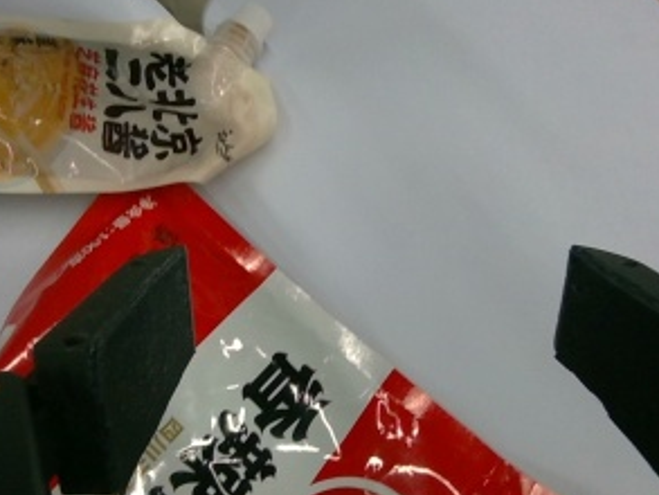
Operator: From this vantage point, how far off is the bag at pixel (309, 421)? (Unit: cm) Round it.
Robot: Roughly 17 cm.
Operator: From the bag at pixel (309, 421), how far is the spot at (590, 435)? (Unit: cm) Round it.
Robot: Roughly 12 cm.
Operator: Determine whether the spot at (590, 435) or the spot at (547, 21) is closer to the camera.
Robot: The spot at (590, 435).
Operator: Which has the larger depth value, the spot at (356, 208) or the spot at (612, 52)?
Robot: The spot at (612, 52).
Operator: From where this photo was taken, how far away is the spot at (572, 52)? (Unit: cm) Round it.
Robot: Roughly 29 cm.
Operator: closest to cam between the spot at (174, 131) and the spot at (230, 446)?
Robot: The spot at (230, 446).
Operator: how far is it the spot at (356, 208) to the spot at (547, 21)
(Unit: cm) Round it.
Robot: Roughly 19 cm.
